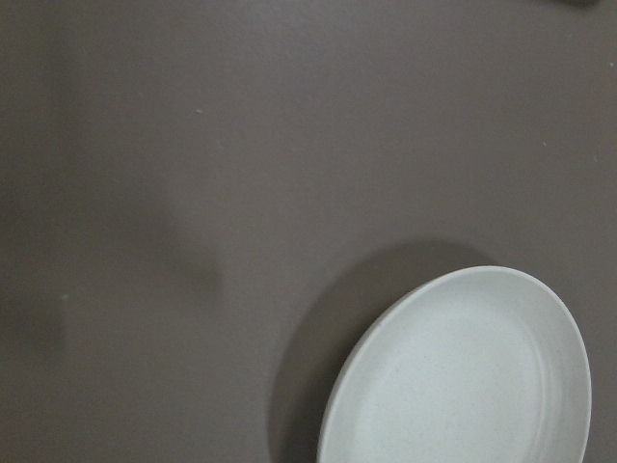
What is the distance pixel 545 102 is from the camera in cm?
30.1

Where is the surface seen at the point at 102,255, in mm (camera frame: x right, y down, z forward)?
(-92, 9, 199)

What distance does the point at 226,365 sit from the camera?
0.226 m

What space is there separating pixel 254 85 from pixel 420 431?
22.3cm

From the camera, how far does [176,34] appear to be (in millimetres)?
204

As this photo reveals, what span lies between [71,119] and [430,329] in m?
0.218

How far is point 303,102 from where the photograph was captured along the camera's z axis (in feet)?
0.760

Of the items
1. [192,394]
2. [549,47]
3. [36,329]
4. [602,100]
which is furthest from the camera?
[602,100]

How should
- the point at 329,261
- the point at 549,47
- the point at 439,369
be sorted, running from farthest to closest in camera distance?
the point at 549,47, the point at 439,369, the point at 329,261

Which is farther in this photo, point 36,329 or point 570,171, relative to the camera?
point 570,171

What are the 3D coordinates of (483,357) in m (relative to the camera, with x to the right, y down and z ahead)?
(0.113, 0.079, 0.289)

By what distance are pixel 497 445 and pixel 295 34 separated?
0.287m

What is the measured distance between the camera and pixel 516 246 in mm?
301

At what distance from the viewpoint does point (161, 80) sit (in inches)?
8.00

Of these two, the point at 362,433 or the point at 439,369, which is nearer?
the point at 362,433

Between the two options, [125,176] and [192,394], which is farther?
[192,394]

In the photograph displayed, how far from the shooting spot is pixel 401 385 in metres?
0.265

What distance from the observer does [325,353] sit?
248mm

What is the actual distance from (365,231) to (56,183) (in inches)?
6.06

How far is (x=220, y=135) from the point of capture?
0.708 feet

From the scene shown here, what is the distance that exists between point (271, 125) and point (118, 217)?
8.5cm

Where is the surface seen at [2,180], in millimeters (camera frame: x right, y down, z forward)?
(-125, -22, 182)

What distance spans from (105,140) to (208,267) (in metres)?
0.074
